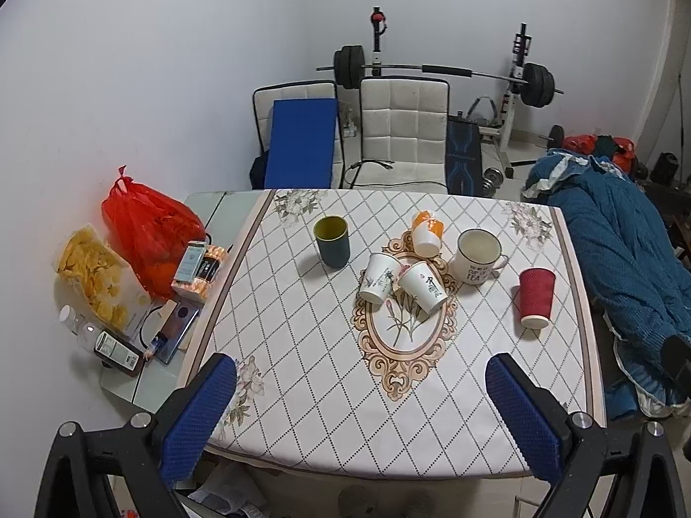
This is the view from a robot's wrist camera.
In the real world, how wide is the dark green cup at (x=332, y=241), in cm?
6.5 cm.
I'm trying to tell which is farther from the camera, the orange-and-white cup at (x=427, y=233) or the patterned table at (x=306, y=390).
The orange-and-white cup.
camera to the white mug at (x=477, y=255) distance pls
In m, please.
0.579 m.
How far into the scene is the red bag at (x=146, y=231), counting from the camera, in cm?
59.0 cm.
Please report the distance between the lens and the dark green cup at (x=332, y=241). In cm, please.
60.1 cm.
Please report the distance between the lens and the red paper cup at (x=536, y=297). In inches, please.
20.9 in.
